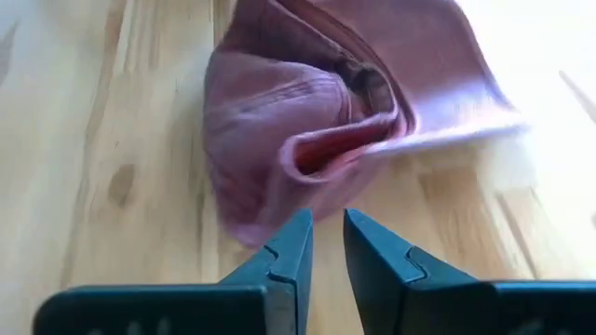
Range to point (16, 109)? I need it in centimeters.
I'd say 23.6cm.
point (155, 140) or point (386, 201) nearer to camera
Point (386, 201) sits closer.
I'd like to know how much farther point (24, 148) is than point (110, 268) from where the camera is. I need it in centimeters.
I'd say 4.3cm.
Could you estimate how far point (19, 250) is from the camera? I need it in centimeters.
Around 18.2cm.
